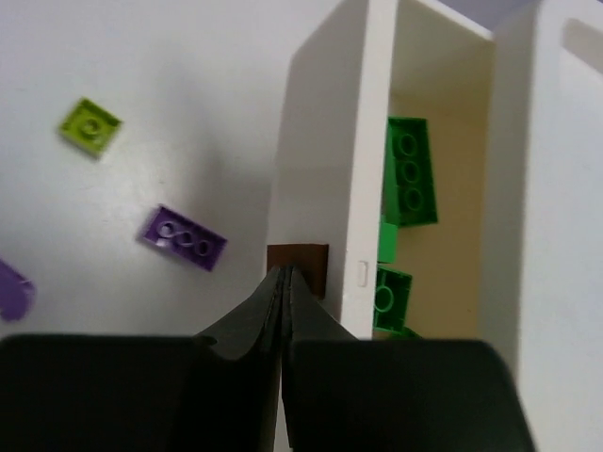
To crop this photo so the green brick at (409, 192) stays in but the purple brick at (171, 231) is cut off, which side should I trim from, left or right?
Left.
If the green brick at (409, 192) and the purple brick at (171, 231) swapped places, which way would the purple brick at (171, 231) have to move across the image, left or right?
Right.
